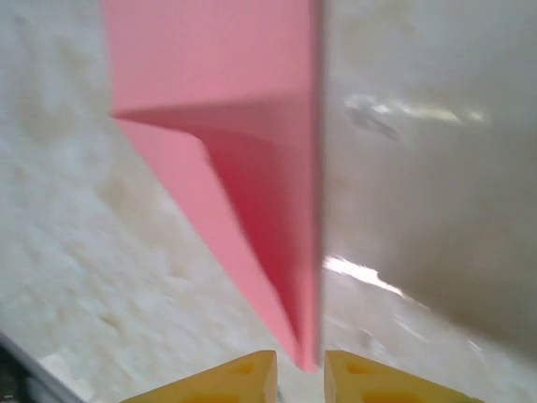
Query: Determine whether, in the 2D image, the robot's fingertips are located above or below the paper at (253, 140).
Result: Below
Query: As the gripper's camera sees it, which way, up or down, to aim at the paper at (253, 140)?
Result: up
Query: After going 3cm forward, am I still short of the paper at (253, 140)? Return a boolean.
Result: True
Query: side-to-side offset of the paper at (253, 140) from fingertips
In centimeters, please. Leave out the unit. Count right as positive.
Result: -1.6
